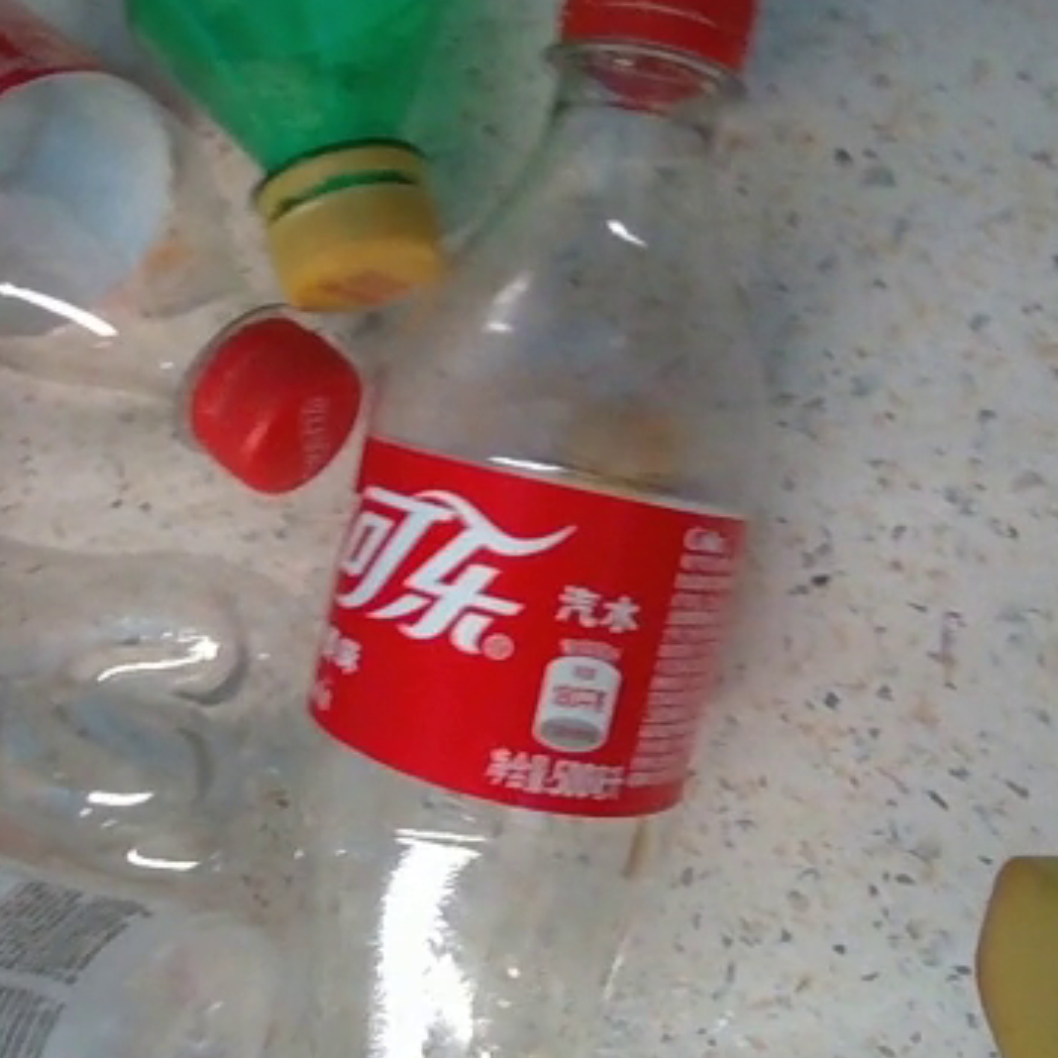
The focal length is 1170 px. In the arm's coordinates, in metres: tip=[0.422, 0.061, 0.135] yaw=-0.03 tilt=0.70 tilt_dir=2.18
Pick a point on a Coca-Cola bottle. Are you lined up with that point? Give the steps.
Coca-Cola bottle: at (530, 658)
Where the gripper would land if lowered vertically: (698, 764)
Gap right in the picture ~ -0.017 m
Gap up in the picture ~ 0.018 m
Picture right, in the arm's axes = (cos(yaw), sin(yaw)) = (cos(-0.03), sin(-0.03)) = (1.000, -0.030)
Picture up, in the arm's axes = (-sin(yaw), cos(yaw)) = (0.030, 1.000)
Move = gap right * picture right + gap up * picture up = -0.017 * (1.000, -0.030) + 0.018 * (0.030, 1.000) = (-0.016, 0.019) m
New position = tip + move = (0.422, 0.061) + (-0.016, 0.019) = (0.406, 0.080) m
Length of the move = sqrt((-0.016)**2 + 0.019**2) = 0.025 m
Lined up (within 0.02 m)? 0.025 >= 0.02, so no
